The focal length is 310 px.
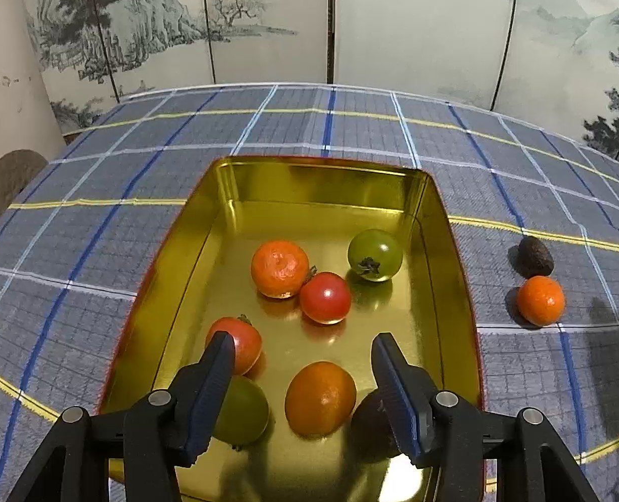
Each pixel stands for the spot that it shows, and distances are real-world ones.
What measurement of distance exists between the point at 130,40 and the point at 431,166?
123.1cm

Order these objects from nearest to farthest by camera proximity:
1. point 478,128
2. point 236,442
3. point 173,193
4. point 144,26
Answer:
point 236,442, point 173,193, point 478,128, point 144,26

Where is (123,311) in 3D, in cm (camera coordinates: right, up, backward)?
(-13.7, -4.5, -19.5)

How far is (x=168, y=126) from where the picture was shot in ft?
1.31

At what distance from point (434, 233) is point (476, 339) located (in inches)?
3.80

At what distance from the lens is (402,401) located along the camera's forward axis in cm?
7.9

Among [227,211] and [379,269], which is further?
[227,211]

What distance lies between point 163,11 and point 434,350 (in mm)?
1264

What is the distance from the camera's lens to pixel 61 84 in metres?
0.96

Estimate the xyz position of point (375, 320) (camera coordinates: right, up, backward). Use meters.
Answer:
(0.043, -0.045, -0.196)

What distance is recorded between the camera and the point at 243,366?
0.15m

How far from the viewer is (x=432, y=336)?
0.608 feet

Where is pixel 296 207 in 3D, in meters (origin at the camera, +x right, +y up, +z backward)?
(-0.011, 0.038, -0.266)

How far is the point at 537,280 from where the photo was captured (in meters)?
0.18

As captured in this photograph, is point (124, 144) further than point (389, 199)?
Yes

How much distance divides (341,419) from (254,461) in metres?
0.05

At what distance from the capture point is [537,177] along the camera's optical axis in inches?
12.91

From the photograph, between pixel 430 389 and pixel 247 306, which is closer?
pixel 430 389

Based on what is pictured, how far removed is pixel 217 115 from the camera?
1.360 ft

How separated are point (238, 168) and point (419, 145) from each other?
0.23m

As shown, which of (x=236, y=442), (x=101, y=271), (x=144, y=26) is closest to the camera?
(x=236, y=442)

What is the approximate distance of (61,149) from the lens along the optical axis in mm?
1243

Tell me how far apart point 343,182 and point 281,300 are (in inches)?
4.26
